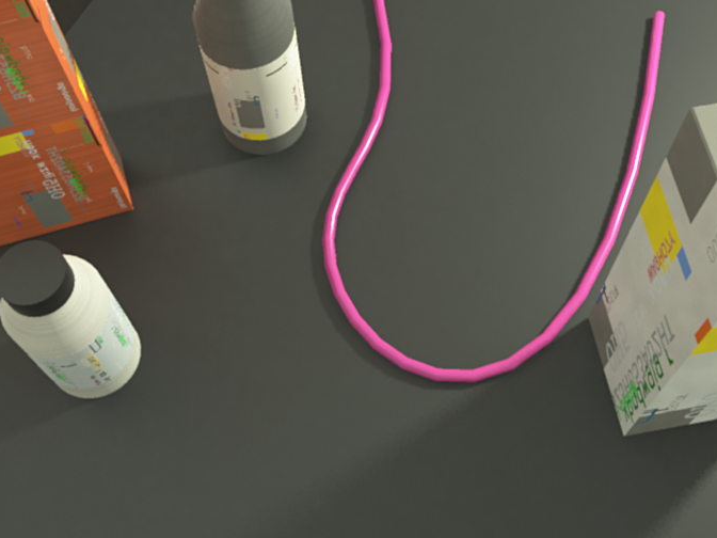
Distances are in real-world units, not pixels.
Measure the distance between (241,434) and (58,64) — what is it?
19.3 centimetres

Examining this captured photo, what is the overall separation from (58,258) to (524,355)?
228 mm

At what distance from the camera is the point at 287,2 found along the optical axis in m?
0.469

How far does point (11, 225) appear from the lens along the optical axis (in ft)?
1.667

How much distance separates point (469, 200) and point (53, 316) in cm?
23.0

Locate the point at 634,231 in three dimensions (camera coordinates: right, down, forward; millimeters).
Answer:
(117, -16, 402)

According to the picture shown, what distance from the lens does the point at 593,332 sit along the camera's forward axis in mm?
488

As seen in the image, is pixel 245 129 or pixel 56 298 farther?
pixel 245 129

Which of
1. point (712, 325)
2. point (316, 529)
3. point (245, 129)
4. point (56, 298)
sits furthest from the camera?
point (245, 129)

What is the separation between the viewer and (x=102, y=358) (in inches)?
17.76

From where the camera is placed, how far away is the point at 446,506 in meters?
0.455

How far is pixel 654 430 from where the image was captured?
0.468 metres

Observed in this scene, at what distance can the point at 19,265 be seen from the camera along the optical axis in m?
0.407

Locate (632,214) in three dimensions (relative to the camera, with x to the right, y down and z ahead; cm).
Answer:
(15.0, -3.0, 52.0)

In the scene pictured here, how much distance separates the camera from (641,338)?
41.6 cm

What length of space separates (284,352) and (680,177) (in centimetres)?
22.7

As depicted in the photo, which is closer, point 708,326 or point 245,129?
point 708,326
